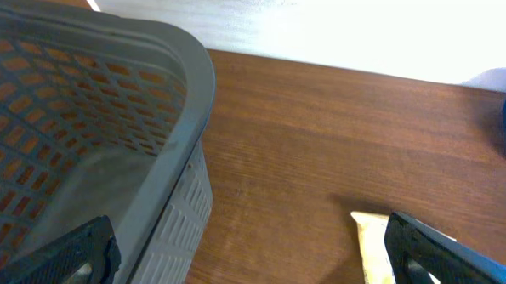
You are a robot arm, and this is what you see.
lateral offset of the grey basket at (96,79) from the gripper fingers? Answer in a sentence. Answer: I need to move sideways to line up with the grey basket at (96,79), and the move is 16.3cm to the left.
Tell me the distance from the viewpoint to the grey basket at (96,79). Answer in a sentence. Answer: The picture puts the grey basket at (96,79) at a depth of 28.9cm.
